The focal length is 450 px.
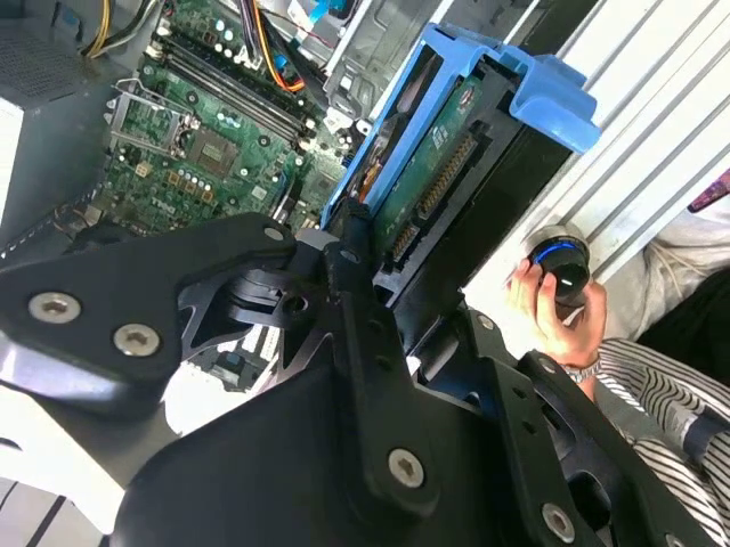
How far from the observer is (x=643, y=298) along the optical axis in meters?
0.765

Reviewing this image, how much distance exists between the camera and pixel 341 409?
7.3cm

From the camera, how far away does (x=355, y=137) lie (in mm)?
373

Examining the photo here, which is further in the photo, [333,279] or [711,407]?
[711,407]

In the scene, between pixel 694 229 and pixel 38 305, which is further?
pixel 694 229

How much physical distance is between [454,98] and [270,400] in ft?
0.314

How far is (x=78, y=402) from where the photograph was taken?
0.062 meters

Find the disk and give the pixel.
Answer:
(439,160)

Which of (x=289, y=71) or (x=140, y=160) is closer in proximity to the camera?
(x=289, y=71)

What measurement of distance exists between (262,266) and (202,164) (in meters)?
0.386

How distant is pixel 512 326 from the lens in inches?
22.37

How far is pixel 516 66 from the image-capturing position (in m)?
0.112

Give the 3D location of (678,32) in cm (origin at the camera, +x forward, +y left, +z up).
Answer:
(39.2, -27.7, 21.0)

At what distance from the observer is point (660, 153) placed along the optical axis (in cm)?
44.6

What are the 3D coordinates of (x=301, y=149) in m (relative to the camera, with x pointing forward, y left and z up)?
(0.423, 0.057, 0.114)

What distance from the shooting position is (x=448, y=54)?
13.7cm

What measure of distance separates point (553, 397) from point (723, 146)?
48.0 centimetres

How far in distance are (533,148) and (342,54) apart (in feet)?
0.683
